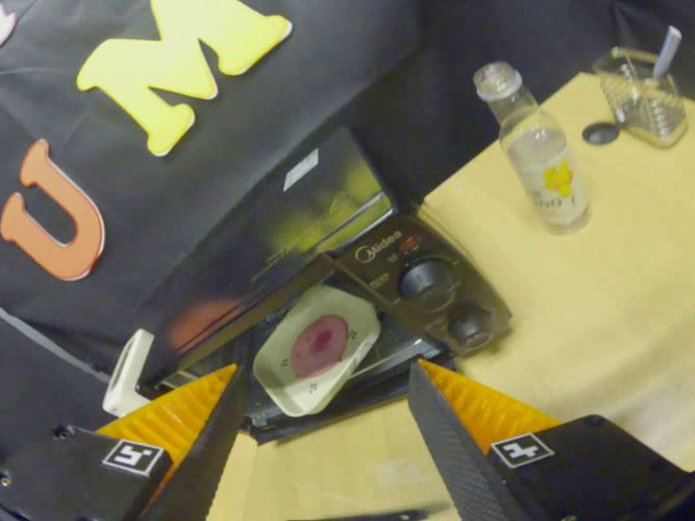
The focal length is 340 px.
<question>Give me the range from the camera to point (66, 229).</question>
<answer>21.1 inches</answer>
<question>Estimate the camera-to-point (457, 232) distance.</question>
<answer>16.4 inches</answer>
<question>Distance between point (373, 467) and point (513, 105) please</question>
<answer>15.1 inches</answer>
